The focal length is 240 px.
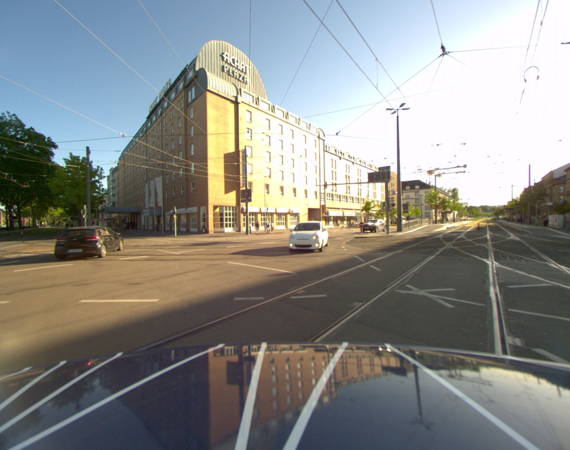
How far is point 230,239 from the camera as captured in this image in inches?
907

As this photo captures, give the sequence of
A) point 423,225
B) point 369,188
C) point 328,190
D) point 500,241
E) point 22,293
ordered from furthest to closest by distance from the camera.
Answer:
point 369,188 → point 328,190 → point 423,225 → point 500,241 → point 22,293

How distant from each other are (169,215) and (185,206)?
8.52 m

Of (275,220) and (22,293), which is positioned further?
(275,220)

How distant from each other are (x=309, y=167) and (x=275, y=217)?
15.1 metres

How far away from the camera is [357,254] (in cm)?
973

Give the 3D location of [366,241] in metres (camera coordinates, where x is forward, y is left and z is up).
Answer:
(14.60, -4.66, -0.93)

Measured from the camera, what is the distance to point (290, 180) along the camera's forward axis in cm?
4514

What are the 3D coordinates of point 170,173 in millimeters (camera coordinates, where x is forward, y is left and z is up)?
(41634, 20890, 9396)

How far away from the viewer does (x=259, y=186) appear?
38508 millimetres

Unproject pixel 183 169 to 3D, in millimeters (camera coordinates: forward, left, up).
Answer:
(36983, 16347, 8912)

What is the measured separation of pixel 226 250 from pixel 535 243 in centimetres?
1566

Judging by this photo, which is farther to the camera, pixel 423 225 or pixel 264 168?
pixel 264 168

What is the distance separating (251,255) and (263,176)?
29868mm

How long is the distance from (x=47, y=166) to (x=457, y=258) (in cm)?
6029

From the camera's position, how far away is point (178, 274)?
7.31 m

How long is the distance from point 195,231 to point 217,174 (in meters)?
9.27

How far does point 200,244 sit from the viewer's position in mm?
16675

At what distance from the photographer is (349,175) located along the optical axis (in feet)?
216

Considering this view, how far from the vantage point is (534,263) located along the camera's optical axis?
7929 millimetres

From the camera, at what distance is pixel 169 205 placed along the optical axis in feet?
139

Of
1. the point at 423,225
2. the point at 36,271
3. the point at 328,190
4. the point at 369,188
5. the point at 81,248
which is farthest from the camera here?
the point at 369,188

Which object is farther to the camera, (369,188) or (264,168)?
(369,188)
